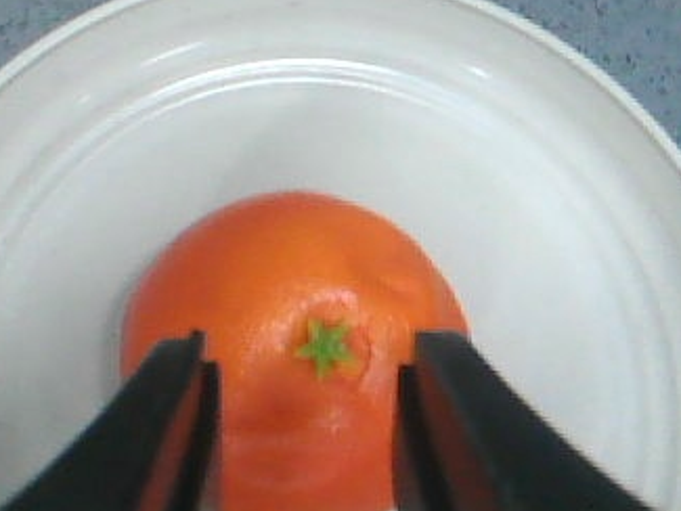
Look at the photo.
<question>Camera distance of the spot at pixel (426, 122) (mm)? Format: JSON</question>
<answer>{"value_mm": 270}</answer>
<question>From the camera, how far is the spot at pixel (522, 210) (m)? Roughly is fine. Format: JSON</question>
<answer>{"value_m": 0.27}</answer>
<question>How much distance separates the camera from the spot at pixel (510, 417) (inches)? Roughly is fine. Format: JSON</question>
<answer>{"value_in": 4}</answer>
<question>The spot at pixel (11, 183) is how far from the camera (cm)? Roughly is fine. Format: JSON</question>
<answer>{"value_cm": 24}</answer>
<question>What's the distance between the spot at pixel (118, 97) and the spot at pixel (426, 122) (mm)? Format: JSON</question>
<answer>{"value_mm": 80}</answer>
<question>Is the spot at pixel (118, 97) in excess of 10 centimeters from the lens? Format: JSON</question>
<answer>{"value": true}</answer>
